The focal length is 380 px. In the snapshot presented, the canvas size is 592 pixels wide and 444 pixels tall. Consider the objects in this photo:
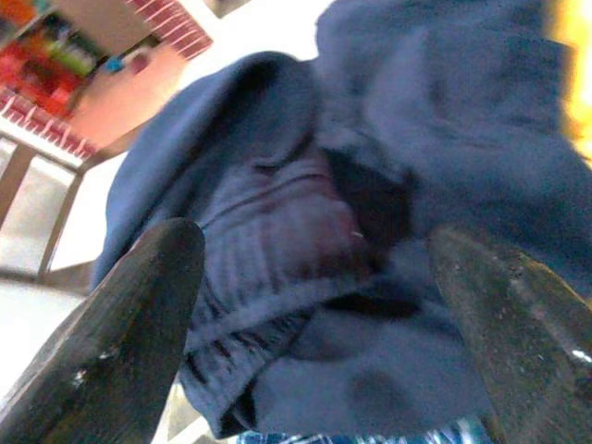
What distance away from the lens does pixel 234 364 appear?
5.88 inches

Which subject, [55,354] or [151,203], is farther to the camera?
[151,203]

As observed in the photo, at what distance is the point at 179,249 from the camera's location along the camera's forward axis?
84 mm

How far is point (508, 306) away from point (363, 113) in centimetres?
12.4

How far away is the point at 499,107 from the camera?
0.147 metres

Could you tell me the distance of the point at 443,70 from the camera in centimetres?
15.7

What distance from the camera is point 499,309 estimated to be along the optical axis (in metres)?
0.074

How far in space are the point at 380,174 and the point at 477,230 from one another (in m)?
0.075

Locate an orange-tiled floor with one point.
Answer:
(117, 97)

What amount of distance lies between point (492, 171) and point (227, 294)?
105 millimetres

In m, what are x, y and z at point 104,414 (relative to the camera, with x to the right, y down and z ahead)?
(-0.031, 0.030, 0.059)

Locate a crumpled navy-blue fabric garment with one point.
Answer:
(371, 213)

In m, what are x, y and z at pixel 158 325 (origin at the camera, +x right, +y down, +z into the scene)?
(-0.027, 0.019, 0.072)

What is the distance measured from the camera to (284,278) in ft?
0.456

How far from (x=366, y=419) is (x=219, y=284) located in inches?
2.91

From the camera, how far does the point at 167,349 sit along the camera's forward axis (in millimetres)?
77

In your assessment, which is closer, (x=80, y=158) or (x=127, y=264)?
(x=127, y=264)

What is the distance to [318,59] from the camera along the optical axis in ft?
0.620

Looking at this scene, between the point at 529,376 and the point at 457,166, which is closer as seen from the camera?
the point at 529,376
